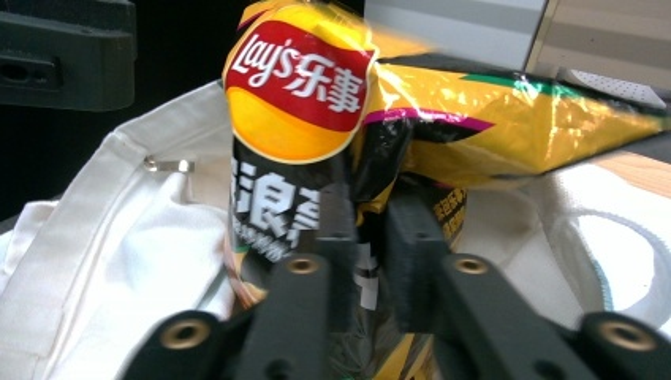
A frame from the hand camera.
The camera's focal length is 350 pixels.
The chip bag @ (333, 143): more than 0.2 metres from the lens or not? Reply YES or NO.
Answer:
NO
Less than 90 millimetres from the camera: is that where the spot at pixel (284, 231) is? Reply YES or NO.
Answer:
NO
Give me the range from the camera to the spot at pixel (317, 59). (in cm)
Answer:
9.9 centimetres
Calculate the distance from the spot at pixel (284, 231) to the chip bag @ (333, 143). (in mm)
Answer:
32 millimetres
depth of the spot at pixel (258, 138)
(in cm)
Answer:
10.7 centimetres
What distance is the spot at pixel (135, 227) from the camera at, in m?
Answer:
0.206 metres
